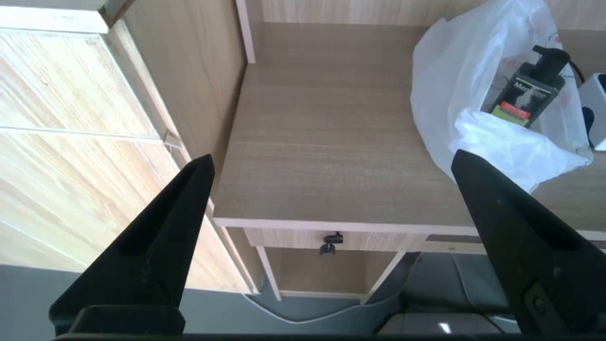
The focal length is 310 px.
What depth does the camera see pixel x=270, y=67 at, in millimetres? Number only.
585
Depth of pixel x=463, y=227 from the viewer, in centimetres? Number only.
41.4
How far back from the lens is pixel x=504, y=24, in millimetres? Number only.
399
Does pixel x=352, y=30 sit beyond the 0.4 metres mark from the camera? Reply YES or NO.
YES
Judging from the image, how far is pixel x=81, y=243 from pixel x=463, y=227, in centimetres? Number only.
80.2
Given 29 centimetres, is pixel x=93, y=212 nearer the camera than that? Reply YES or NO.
NO
